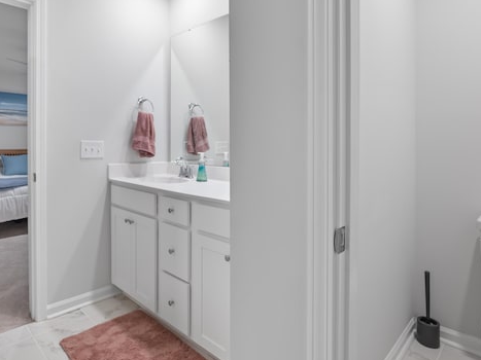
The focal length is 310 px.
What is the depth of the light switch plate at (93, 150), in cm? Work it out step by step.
Edge pixels: (80, 149), (104, 149)
Physical span ≈ 16.6 cm
Apparent span = 104 − 80 = 24 px
Depth = focal length × physical span ÷ apparent span = 310 × 16.6 ÷ 24 = 214.4 cm
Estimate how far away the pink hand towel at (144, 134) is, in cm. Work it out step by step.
Edge pixels: (142, 110), (142, 157)
Physical span ≈ 35.1 cm
Apparent span = 157 − 110 = 47 px
Depth = focal length × physical span ÷ apparent span = 310 × 35.1 ÷ 47 = 231.5 cm
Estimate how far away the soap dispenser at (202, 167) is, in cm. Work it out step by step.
Edge pixels: (201, 152), (201, 182)
Physical span ≈ 20.7 cm
Apparent span = 182 − 152 = 30 px
Depth = focal length × physical span ÷ apparent span = 310 × 20.7 ÷ 30 = 213.9 cm
